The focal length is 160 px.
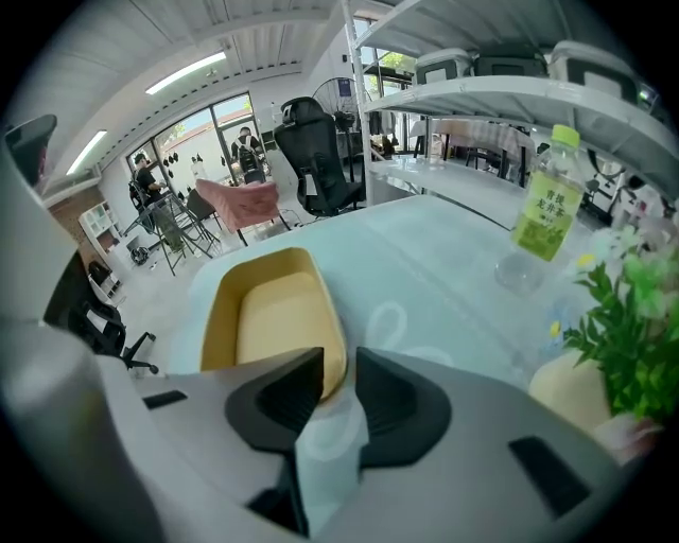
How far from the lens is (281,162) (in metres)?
2.993

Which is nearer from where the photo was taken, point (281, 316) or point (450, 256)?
point (281, 316)

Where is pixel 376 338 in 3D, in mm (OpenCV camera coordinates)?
(38, 71, 151)

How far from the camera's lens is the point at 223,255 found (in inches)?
68.47

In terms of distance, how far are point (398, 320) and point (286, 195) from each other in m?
3.478

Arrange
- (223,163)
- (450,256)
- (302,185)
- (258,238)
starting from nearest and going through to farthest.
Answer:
(450,256), (302,185), (258,238), (223,163)

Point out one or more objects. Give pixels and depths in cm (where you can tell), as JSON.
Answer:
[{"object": "bottle", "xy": [546, 213]}, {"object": "container", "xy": [271, 319], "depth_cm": 16.1}]

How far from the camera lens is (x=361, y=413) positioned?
0.103 m

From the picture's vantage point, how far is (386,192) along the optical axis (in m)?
1.651

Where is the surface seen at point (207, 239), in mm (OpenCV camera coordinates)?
(-1947, -431, 1963)

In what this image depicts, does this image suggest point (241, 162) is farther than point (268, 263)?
Yes

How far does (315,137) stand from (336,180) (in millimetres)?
331

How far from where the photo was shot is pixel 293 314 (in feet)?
0.530

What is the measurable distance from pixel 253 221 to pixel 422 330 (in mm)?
1682

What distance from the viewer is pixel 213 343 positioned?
5.02 inches

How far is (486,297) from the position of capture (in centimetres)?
15.8

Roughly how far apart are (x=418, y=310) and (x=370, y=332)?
6.0cm

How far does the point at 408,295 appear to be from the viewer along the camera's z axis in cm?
18.2
